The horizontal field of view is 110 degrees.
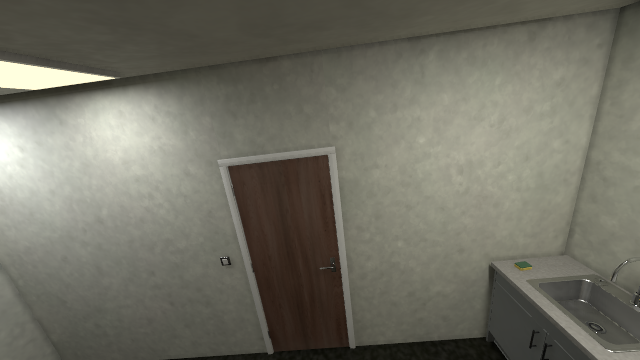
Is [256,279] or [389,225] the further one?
[256,279]

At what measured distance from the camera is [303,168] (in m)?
1.75

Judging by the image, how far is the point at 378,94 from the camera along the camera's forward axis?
62.39 inches

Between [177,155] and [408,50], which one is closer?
[408,50]

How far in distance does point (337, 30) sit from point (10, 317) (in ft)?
12.20

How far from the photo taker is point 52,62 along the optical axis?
42.31 inches

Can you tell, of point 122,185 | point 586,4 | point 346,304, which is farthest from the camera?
point 346,304

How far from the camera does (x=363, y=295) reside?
2108 mm

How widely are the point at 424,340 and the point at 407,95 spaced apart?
2.34 metres

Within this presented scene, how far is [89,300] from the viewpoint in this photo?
2.19 metres

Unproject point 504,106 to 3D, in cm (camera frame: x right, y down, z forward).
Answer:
(129.9, -51.7, 159.3)

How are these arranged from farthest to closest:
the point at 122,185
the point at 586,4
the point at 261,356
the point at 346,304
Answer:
the point at 261,356, the point at 346,304, the point at 122,185, the point at 586,4

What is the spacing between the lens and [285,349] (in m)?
2.33

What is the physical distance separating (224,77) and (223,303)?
2.00 m

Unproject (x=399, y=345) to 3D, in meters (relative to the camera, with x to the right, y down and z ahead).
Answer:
(0.792, 1.648, 2.254)

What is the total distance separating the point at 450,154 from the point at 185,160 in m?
2.02

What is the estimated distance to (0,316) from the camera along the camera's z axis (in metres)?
2.04

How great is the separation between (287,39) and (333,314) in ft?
7.49

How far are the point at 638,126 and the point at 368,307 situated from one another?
2.27 m

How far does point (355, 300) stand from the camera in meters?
2.13

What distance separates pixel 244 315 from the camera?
2.21 meters

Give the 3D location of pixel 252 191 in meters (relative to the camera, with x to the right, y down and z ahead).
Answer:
(-0.541, 0.092, 1.813)

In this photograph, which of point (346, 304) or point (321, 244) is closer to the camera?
point (321, 244)
